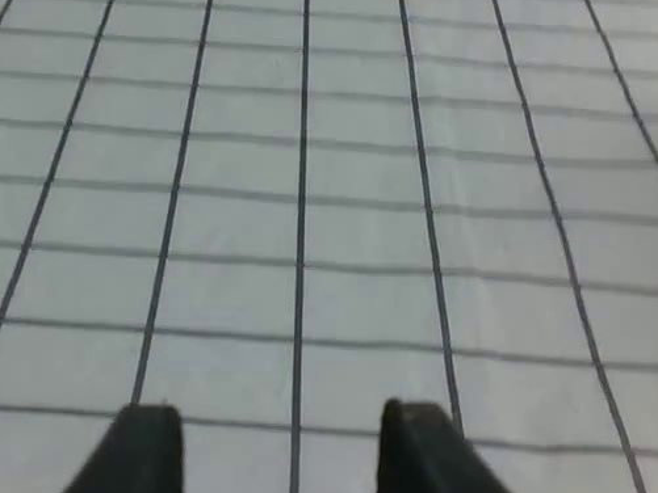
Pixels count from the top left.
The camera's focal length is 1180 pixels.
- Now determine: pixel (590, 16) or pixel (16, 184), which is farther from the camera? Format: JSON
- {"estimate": "pixel (590, 16)"}
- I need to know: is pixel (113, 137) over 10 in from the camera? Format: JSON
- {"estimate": true}
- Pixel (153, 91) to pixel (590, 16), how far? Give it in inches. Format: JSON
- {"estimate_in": 8.6}
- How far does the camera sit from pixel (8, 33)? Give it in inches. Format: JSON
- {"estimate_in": 19.4}
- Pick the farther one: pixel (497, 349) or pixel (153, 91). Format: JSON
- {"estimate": "pixel (153, 91)"}
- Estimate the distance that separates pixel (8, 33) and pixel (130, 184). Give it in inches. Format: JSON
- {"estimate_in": 4.8}
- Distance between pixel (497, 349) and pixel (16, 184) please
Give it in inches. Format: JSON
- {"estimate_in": 6.8}
